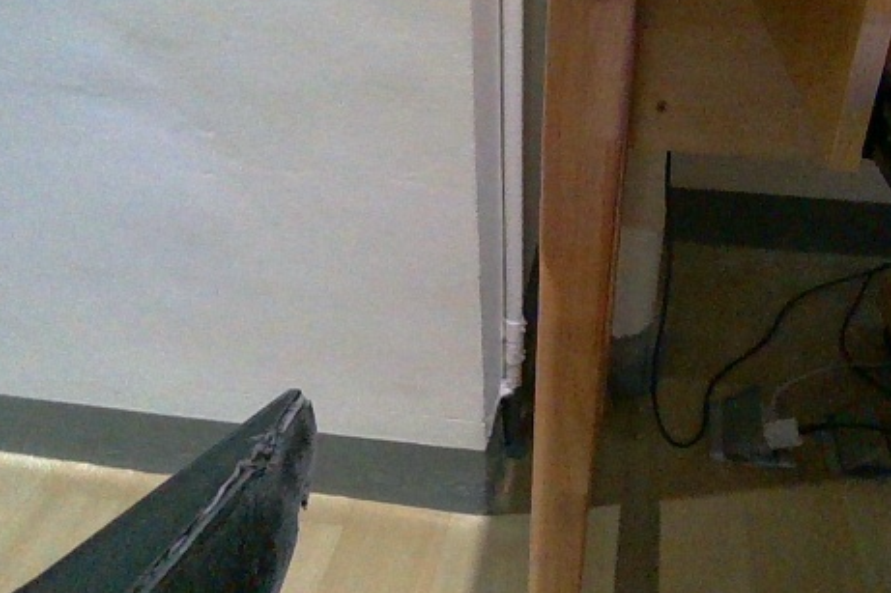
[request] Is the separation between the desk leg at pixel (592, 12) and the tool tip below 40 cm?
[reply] Yes.
